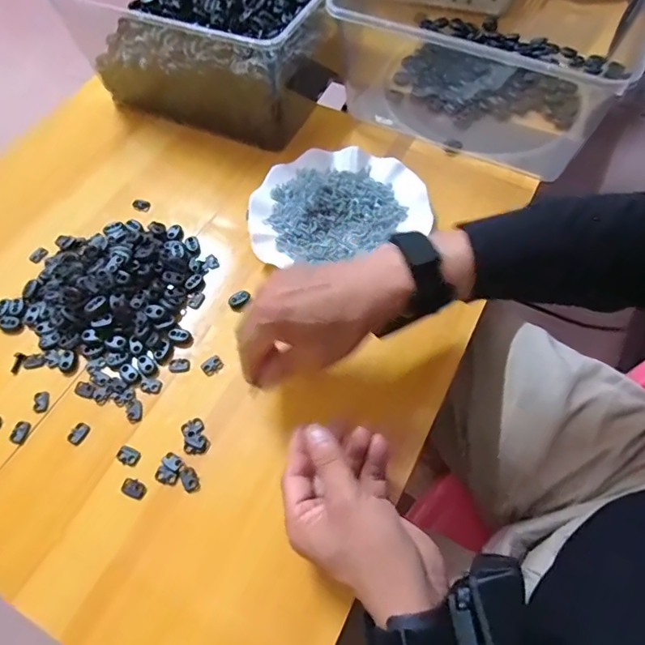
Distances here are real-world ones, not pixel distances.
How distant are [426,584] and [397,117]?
1.748 ft

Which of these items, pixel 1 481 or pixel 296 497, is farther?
pixel 1 481

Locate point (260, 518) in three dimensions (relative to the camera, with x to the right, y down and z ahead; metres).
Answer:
(-0.048, 0.152, 0.382)

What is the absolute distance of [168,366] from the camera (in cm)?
44.5

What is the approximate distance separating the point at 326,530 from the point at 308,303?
0.15 m

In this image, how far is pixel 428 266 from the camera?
0.33 meters

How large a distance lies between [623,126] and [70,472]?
1584mm

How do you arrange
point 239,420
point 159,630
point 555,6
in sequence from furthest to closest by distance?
point 555,6 → point 239,420 → point 159,630

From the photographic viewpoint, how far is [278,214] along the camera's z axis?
51.5 cm

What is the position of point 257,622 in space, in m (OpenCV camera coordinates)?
(-0.046, 0.210, 0.344)

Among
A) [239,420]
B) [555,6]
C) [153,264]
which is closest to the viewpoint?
[239,420]

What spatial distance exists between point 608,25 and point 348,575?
0.92m

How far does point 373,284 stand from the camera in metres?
0.34

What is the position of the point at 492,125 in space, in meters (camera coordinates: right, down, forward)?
(0.210, -0.244, 0.608)

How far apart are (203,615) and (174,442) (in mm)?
130

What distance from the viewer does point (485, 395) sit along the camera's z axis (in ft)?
1.79

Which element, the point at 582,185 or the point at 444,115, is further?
the point at 582,185

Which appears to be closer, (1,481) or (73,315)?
(1,481)

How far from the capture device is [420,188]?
521mm

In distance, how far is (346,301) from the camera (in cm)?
33.5

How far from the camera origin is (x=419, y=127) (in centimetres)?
62.1

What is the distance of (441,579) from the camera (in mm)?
304

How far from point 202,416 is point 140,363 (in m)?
0.08
